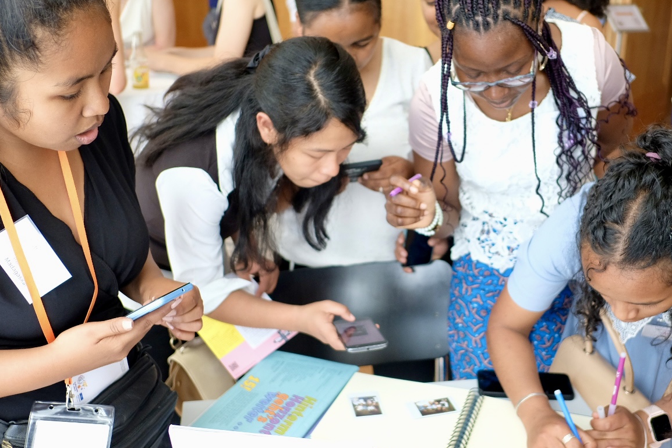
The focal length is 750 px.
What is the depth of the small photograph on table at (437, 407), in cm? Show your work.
Edges: (417, 409), (452, 403)
Actual size across the view ≈ 7.1 cm
Apparent size = √((452 − 417)² + (409 − 403)²) = 36 px
Depth = focal length × actual size / apparent size = 750 × 7.1 / 36 = 147.9 cm
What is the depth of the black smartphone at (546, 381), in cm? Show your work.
Edges: (477, 383), (572, 387)
Actual size across the view ≈ 19.7 cm
Apparent size = √((572 − 477)² + (387 − 383)²) = 95 px
Depth = focal length × actual size / apparent size = 750 × 19.7 / 95 = 155.5 cm
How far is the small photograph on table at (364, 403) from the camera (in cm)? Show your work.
Edges: (351, 404), (380, 404)
Actual size across the view ≈ 5.6 cm
Apparent size = 380 − 351 = 29 px
Depth = focal length × actual size / apparent size = 750 × 5.6 / 29 = 144.8 cm
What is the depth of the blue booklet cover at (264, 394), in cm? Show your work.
Edges: (192, 425), (356, 368)
Actual size across the view ≈ 34.6 cm
Apparent size = √((356 − 192)² + (425 − 368)²) = 174 px
Depth = focal length × actual size / apparent size = 750 × 34.6 / 174 = 149.1 cm
